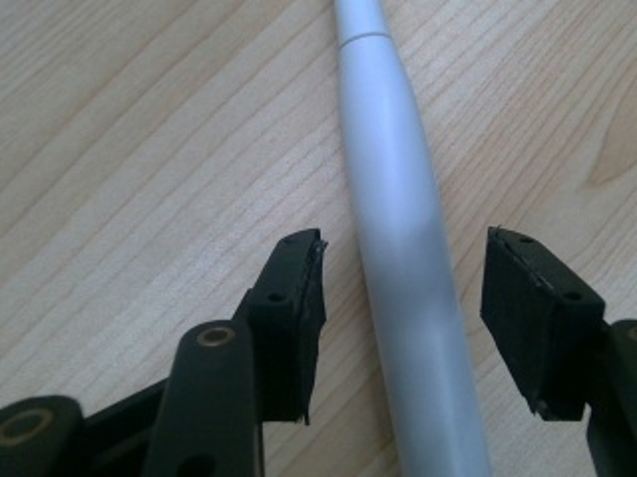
### From the camera, how far is the handle at (405,239)?
Options: 0.115 meters | 0.054 meters
0.115 meters

### What's the z-distance of pixel (140,124) from the camera?
Options: 0.082 meters | 0.140 meters
0.140 meters

### Pixel (417,332) or pixel (620,448), which one's closer?
Options: pixel (620,448) | pixel (417,332)
pixel (620,448)

### Measure the straight-line distance from pixel (620,448) to the handle at (405,239).
Options: 0.068 meters | 0.037 meters
0.068 meters

### Can you tell if pixel (295,307) is closer to the camera than pixel (552,32)?
Options: No | Yes
Yes

### i need the depth for pixel (456,420)
Options: 0.096 meters | 0.165 meters
0.096 meters

